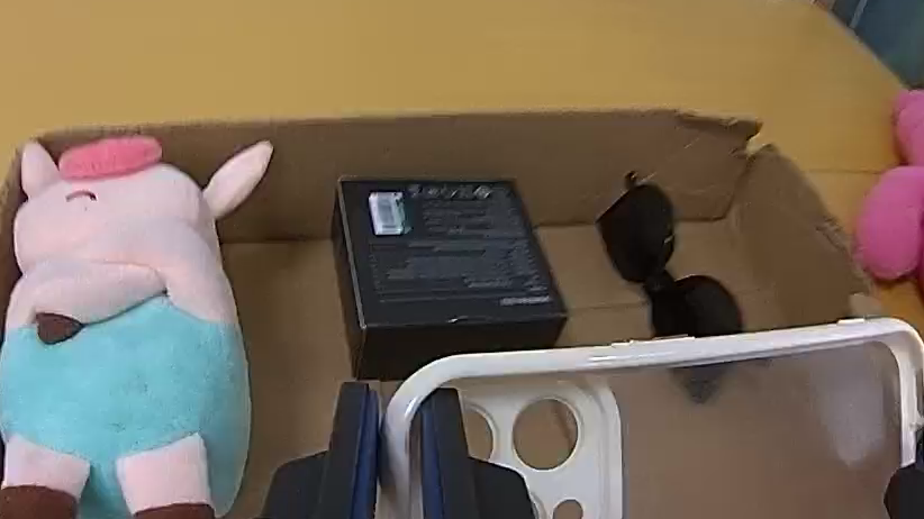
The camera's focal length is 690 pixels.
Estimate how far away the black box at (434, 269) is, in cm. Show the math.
Real span ≈ 10.4 cm
Endpoints: (339, 284), (544, 253)
Span in pixels = √((544 - 339)² + (284 - 253)²) = 207 px
Distance = focal length · real span / span in pixels = 690 · 10.4 / 207 = 34.7 cm
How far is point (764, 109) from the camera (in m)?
0.59
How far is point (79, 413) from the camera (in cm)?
20.1
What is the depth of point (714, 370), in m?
0.14
